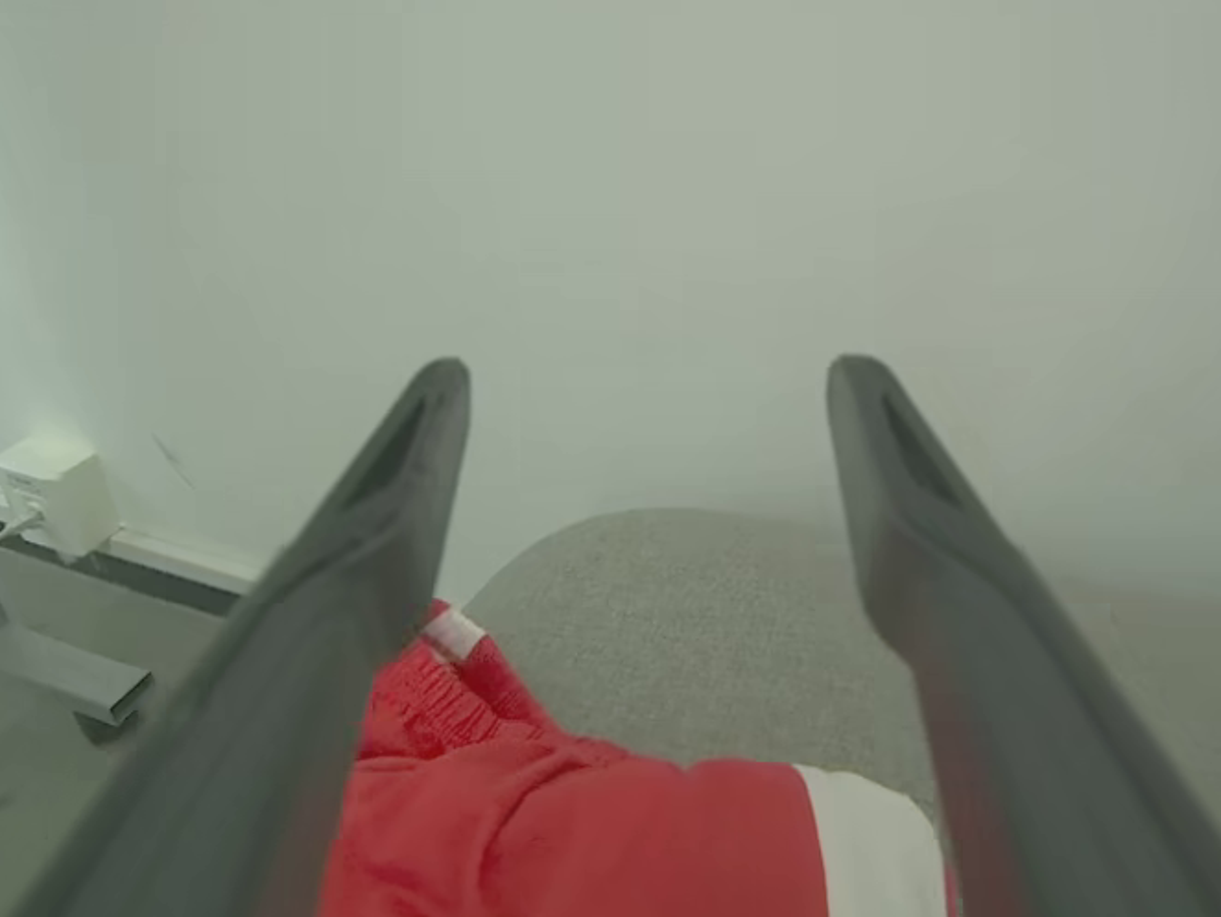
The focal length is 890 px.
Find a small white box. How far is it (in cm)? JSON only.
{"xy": [52, 476], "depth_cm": 77.9}
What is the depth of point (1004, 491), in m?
0.491
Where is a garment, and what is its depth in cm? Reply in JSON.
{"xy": [552, 860], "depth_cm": 20.6}
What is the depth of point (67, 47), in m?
0.630
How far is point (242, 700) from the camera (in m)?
0.065
